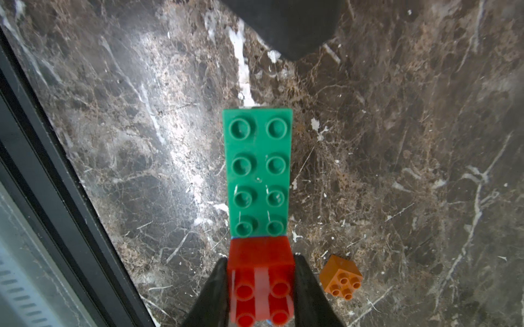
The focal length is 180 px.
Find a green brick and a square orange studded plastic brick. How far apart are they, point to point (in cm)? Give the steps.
Green brick: pixel (257, 130), depth ≈ 8.3 cm
Square orange studded plastic brick: pixel (341, 277), depth ≈ 19.1 cm
Difference in the image plane ≈ 15.1 cm
Depth difference = 19.1 - 8.3 = 10.8 cm
Total distance = sqrt(difference in the image plane^2 + depth difference^2) = sqrt(15.1^2 + 10.8^2) = 18.6 cm
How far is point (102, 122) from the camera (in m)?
0.152
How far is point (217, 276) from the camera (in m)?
0.079
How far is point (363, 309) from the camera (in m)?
0.239
